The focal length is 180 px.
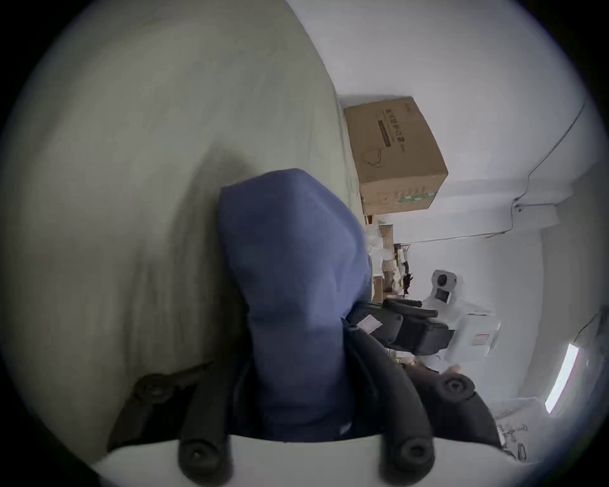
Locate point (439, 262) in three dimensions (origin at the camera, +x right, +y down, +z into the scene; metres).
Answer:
(2.330, 0.324, 2.546)

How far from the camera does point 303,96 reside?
235 mm

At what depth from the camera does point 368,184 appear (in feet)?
2.764

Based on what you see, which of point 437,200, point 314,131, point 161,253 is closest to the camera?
point 161,253

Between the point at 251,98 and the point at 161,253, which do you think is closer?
the point at 161,253

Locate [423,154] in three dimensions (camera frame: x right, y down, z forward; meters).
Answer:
(0.613, -0.466, 0.728)

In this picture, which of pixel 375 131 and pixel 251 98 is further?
pixel 375 131

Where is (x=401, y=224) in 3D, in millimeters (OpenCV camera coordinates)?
(1460, -297, 2471)

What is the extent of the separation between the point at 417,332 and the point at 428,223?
9.410ft

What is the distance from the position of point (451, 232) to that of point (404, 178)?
7.656 ft

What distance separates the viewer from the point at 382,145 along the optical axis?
822 millimetres

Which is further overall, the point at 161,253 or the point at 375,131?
the point at 375,131

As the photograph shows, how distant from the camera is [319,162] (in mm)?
261

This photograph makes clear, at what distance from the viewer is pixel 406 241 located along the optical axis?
2.589 metres

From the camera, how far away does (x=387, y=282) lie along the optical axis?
170.2cm

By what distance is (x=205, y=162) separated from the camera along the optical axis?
0.235 ft

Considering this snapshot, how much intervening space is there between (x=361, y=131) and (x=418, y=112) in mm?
408

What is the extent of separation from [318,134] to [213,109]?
258mm

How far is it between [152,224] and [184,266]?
0.022 m

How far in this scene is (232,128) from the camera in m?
0.088

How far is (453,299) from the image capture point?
15.7cm

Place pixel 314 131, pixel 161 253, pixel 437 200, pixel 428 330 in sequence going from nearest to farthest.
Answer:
1. pixel 161 253
2. pixel 428 330
3. pixel 314 131
4. pixel 437 200

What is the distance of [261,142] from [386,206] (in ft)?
3.804
